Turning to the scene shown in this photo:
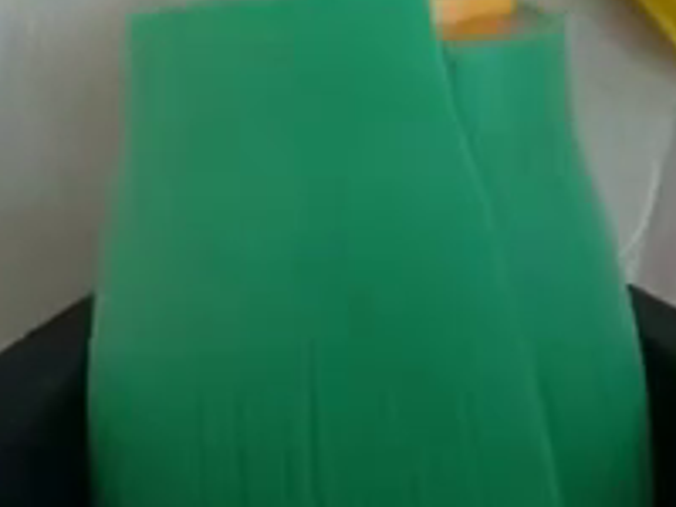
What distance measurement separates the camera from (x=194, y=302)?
3.05 inches

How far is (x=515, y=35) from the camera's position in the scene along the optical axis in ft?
0.277

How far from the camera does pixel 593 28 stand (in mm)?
116

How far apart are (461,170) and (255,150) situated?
15 millimetres

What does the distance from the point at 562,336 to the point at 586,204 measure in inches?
0.46

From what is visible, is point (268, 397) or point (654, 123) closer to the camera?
point (268, 397)

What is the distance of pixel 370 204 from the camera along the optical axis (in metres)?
0.076

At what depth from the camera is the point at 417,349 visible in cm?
7.5

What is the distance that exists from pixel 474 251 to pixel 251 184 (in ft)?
0.053

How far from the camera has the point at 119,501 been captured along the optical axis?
0.081m

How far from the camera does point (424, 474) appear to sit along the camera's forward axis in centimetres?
7.5

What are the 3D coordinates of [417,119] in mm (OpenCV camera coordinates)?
(5, -10, 77)

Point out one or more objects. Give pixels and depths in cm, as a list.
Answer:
- green vegetable (363,410): 7.5 cm

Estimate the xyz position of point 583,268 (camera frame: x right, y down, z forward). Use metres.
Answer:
(0.018, 0.001, 0.083)

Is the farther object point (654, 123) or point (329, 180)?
point (654, 123)

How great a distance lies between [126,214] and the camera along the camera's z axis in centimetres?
8.3
